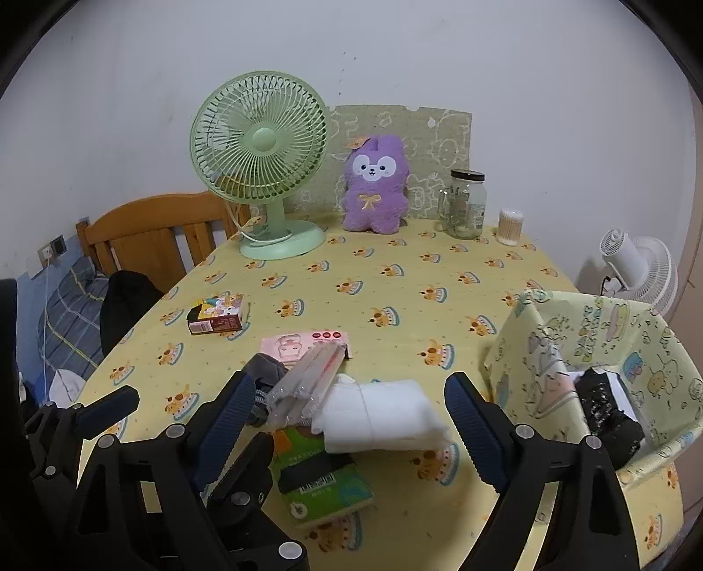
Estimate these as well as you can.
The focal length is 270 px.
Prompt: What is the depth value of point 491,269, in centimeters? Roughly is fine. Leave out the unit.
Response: 42

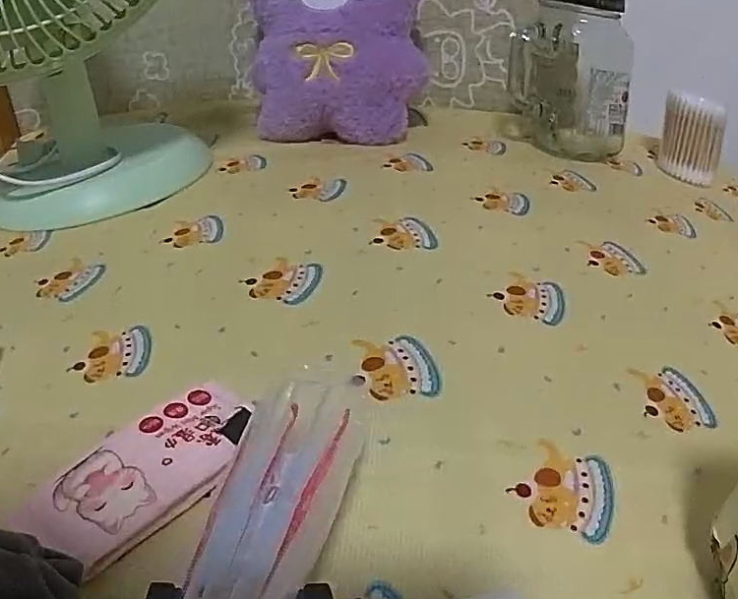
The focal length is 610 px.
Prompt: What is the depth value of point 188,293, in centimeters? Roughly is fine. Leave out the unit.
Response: 29

